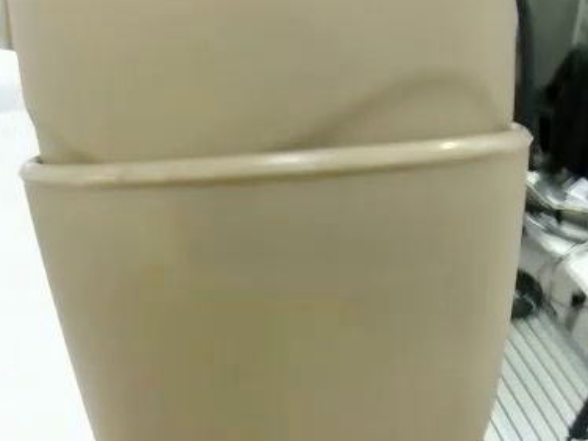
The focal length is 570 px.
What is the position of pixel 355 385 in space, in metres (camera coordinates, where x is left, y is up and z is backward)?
(-0.008, -0.020, -0.066)

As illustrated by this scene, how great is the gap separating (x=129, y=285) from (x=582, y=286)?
3.351 feet

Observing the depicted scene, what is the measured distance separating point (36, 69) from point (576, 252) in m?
1.101

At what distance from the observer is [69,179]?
60 millimetres

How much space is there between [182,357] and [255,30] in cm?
3.8

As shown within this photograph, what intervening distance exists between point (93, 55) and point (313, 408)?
0.048m

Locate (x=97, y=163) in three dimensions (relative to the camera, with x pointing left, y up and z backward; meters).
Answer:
(0.022, 0.007, -0.060)

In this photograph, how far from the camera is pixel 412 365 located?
67 mm

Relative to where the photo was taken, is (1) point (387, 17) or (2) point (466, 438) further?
(2) point (466, 438)

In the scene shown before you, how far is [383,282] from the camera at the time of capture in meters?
0.062

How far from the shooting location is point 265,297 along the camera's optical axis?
0.201ft

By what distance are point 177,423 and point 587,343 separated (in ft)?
3.353

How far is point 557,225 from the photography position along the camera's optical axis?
1080 millimetres

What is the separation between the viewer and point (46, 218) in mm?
64

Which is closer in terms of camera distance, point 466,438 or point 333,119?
point 333,119

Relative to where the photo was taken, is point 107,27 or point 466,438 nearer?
point 107,27

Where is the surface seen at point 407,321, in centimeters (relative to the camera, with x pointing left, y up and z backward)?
(-1.3, -1.2, -6.5)

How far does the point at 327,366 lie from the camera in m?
0.065

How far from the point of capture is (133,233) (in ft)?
0.197

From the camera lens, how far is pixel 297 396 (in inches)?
2.58
